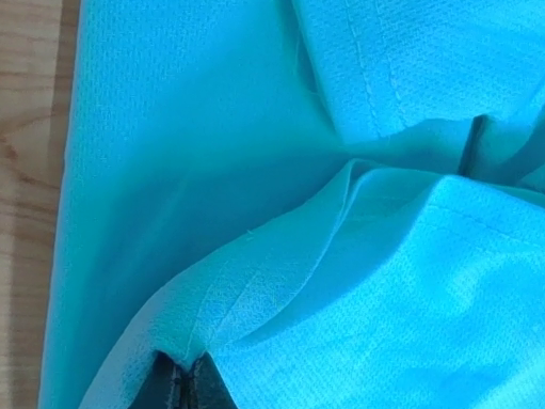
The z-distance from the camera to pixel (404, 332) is 20.3 centimeters.
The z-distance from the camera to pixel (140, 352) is 14.3 centimeters.
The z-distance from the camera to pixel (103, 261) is 17.2 centimeters.
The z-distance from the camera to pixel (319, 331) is 19.0 centimeters.
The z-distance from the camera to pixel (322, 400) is 20.3 centimeters.
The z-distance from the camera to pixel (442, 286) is 20.1 centimeters.
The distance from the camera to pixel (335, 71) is 16.9 centimeters.
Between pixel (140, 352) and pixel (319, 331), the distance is 6.3 centimeters.
